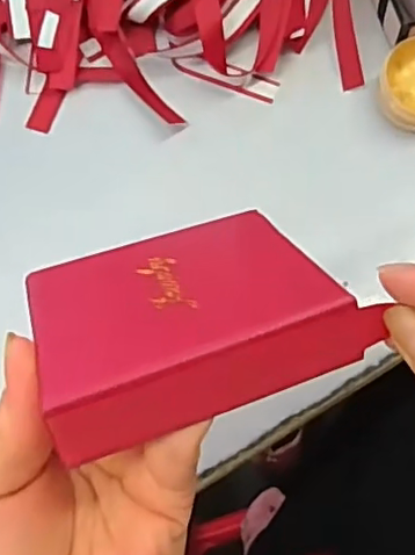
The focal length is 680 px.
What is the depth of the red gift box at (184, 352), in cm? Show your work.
Edge pixels: (47, 421), (383, 307)
Actual size ~ 11.3 cm
Apparent size = sqrt((383 - 47)**2 + (421 - 307)**2) = 355 px
Depth = focal length * actual size / apparent size = 680 * 11.3 / 355 = 21.6 cm
